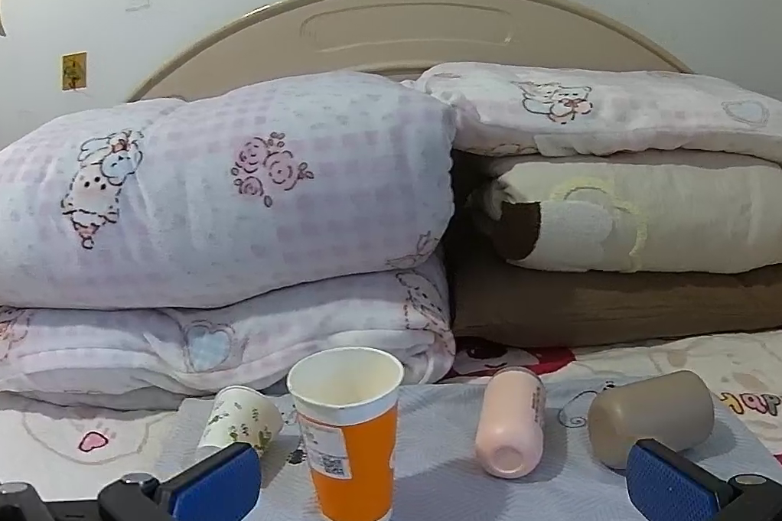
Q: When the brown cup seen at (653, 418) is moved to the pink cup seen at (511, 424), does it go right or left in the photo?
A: left
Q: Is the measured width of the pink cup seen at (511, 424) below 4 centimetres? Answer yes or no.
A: No
